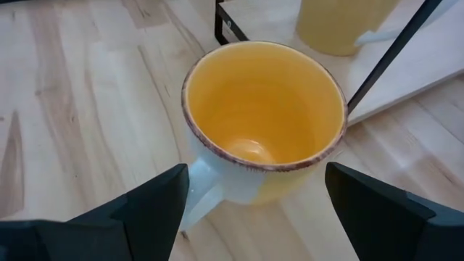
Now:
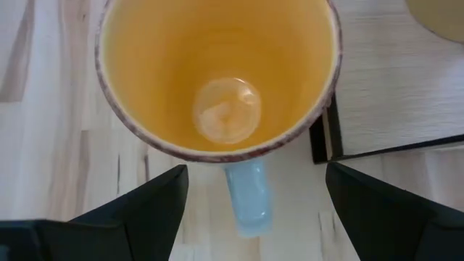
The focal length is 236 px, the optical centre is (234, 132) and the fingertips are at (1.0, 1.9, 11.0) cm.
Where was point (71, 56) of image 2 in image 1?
[69, 152]
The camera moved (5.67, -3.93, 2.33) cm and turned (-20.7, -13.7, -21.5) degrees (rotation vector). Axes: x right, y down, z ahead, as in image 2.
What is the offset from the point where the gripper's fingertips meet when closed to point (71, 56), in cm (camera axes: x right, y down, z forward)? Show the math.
In image 1: (69, 152)
Lens distortion: small
Without the rotation = (69, 152) rotated by (20.7, 13.7, 21.5) degrees = (152, 19)
Disparity in x = 152 - 71 = 81 px
Pixels from centre = 152 - 234 = -82 px
Depth = (focal length * move right - pixels from centre * move ahead) / disparity = (236 * 5.67 - (-82) * 2.33) / 81 = (1338.12 - (-191.06)) / 81 = 1529.18 / 81 = 18.9 cm
Right of the camera ~ -13.2 cm
Down from the camera ~ -6.2 cm
Offset = (right, down, depth) - fingertips = (-13.2, -6.2, 18.9) - (1.0, 1.9, 11.0) = (-14.2, -8.1, 7.9) cm
Between the fingers? no
